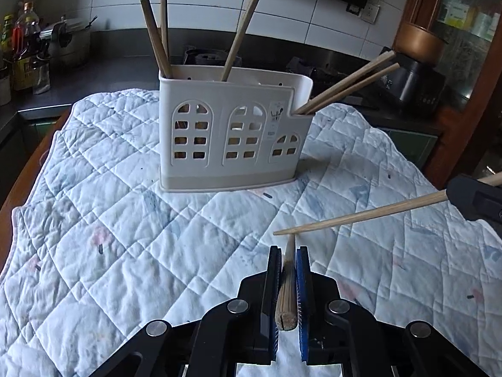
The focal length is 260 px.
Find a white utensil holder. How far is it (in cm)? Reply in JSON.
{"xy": [233, 134], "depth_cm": 28.8}
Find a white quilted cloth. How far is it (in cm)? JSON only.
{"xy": [110, 253], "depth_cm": 21.5}
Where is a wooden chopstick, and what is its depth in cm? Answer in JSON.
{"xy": [152, 29], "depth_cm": 17.2}
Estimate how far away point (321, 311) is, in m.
0.080
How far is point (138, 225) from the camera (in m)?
0.253
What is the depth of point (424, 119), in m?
1.032
